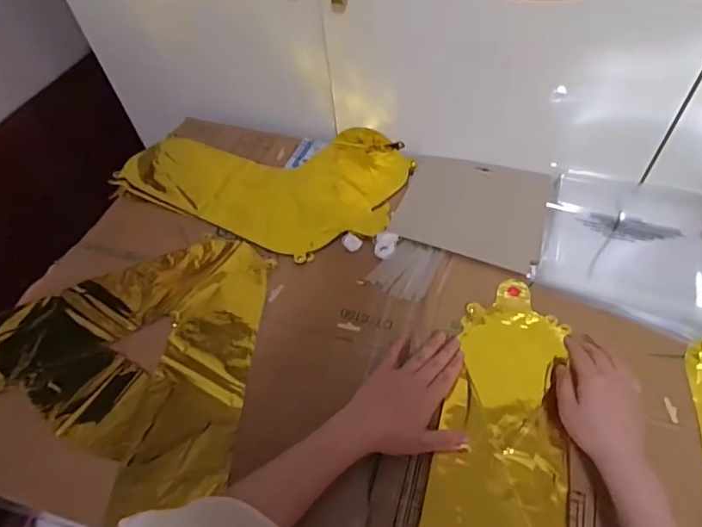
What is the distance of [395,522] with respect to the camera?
0.46m

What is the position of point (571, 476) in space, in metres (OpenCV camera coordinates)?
(0.219, 0.212, 0.467)

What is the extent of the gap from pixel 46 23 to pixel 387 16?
905mm

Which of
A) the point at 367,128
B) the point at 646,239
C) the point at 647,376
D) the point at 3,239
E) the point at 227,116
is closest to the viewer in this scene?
the point at 647,376

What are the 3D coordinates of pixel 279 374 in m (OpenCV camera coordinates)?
(-0.079, 0.122, 0.548)

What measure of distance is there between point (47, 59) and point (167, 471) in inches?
42.64

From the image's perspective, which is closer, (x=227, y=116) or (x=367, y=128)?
(x=367, y=128)

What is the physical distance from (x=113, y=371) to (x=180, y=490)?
0.544ft

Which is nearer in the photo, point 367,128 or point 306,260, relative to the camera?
point 306,260

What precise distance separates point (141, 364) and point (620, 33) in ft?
2.22

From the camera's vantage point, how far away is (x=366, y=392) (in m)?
0.51

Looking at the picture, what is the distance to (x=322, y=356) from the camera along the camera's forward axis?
56.3 cm

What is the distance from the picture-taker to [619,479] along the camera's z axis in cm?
41.6

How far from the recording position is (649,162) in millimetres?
645

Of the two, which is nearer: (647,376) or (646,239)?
(647,376)

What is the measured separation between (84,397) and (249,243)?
0.26 m

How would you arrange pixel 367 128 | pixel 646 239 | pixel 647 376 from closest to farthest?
pixel 647 376
pixel 646 239
pixel 367 128

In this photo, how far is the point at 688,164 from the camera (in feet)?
2.04

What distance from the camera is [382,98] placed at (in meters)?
0.71

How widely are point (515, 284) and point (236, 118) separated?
2.600 ft

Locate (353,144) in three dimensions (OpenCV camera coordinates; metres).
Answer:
(0.005, -0.191, 0.784)

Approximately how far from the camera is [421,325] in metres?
0.58

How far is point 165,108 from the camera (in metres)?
1.07
